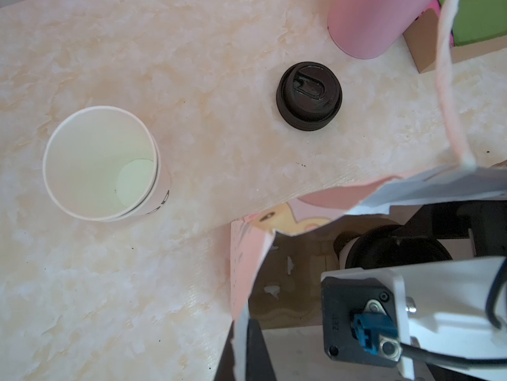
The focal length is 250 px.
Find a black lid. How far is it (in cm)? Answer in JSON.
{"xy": [308, 88], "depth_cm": 33.8}
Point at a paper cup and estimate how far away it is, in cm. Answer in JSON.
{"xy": [105, 175], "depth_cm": 27.8}
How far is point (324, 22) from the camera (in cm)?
38.5
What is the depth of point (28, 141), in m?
0.324
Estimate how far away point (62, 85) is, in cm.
33.9
